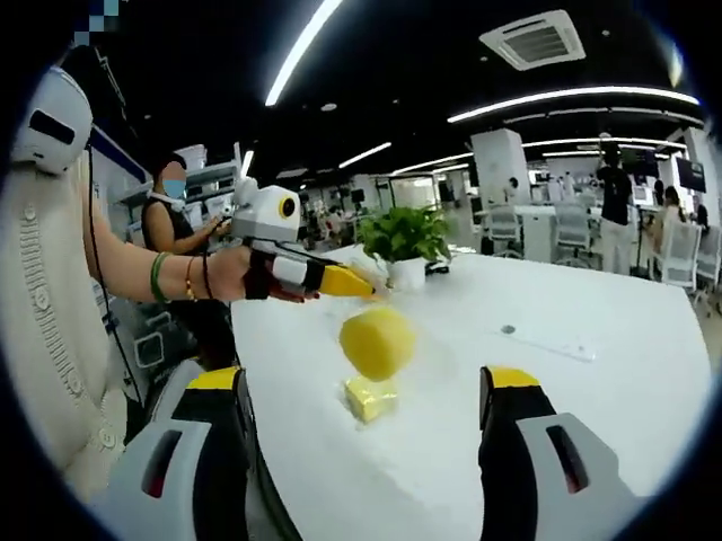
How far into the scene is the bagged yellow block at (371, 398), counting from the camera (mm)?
~363 millimetres.

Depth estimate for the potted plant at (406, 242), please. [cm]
~80.3 centimetres.

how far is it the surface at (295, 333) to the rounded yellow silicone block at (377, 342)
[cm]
~57.4 centimetres.

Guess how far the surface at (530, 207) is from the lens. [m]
~2.616 metres.

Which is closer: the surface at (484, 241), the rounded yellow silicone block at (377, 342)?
The rounded yellow silicone block at (377, 342).

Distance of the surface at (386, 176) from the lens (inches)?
~223.3 inches.

